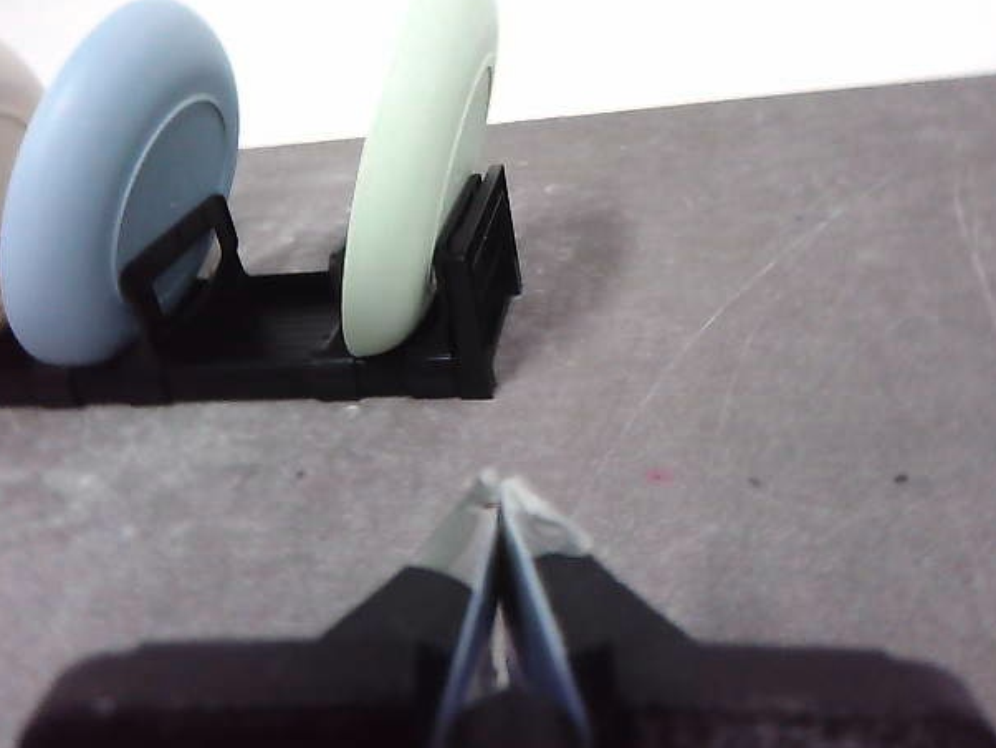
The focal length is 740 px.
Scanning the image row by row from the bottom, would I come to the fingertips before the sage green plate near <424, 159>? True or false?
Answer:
true
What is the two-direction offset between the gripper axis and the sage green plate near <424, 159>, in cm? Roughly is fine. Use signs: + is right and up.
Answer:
(-3, +4)
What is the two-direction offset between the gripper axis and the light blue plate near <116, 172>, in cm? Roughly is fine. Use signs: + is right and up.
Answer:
(-17, +3)
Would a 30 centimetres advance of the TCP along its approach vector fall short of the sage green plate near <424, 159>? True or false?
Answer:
false
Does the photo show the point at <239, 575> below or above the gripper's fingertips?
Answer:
below
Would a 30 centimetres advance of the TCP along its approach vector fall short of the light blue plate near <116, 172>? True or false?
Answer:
false
